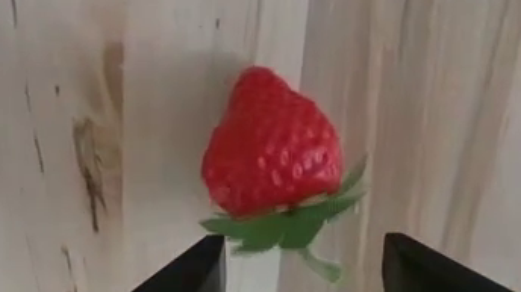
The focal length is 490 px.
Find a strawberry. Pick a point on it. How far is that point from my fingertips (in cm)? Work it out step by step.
Where the fingertips would meet: pixel (314, 254), depth ≈ 10.9 cm
Strawberry: pixel (279, 191), depth ≈ 10.4 cm
Ahead = object depth - fingertip depth = 10.4 - 10.9 = -0.5 cm
Right of the fingertips ≈ -0.8 cm
Down from the fingertips ≈ -1.4 cm
Distance = sqrt(ahead^2 + right^2 + down^2) = sqrt((-0.5)^2 + (-0.8)^2 + (-1.4)^2) = 1.7 cm
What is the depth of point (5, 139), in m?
0.13
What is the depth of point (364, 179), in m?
0.13
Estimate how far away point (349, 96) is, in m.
0.12
